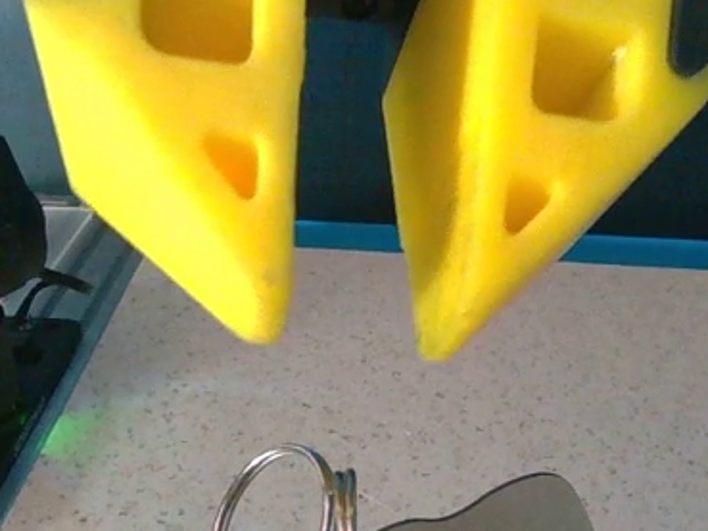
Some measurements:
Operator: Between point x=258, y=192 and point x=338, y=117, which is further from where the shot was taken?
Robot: Point x=338, y=117.
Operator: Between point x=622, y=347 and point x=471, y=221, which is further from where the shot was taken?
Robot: Point x=622, y=347.
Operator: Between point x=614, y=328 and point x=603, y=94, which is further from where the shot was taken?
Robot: Point x=614, y=328.
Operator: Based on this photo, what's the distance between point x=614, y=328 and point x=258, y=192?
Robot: Roughly 494mm.
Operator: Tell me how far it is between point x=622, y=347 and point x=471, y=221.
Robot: Roughly 464mm.
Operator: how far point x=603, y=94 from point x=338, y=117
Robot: Roughly 573mm.
